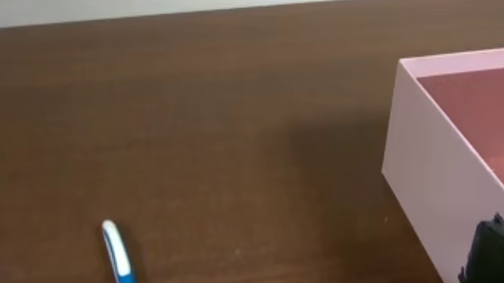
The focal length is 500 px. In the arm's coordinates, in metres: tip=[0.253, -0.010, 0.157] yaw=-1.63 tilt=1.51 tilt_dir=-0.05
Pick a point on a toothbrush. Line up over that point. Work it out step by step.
Toothbrush: pixel (111, 234)
Spot straight below the gripper: below the picture
Gap right in the picture ≈ -0.080 m
Gap up in the picture ≈ 0.150 m
Picture right, in the arm's axes = (cos(yaw), sin(yaw)) = (cos(-1.63), sin(-1.63)) = (-0.059, -0.998)
Picture up, in the arm's axes = (-sin(yaw), cos(yaw)) = (0.998, -0.059)
Move = gap right · picture right + gap up · picture up = -0.080 · (-0.059, -0.998) + 0.150 · (0.998, -0.059) = (0.154, 0.071) m
Goal = tip + move = (0.253, -0.010) + (0.154, 0.071) = (0.407, 0.061) m
Distance to move = √(0.154² + 0.071²) = 0.170 m
Lined up before moving (within 0.02 m)? 0.170 ≥ 0.02, so no
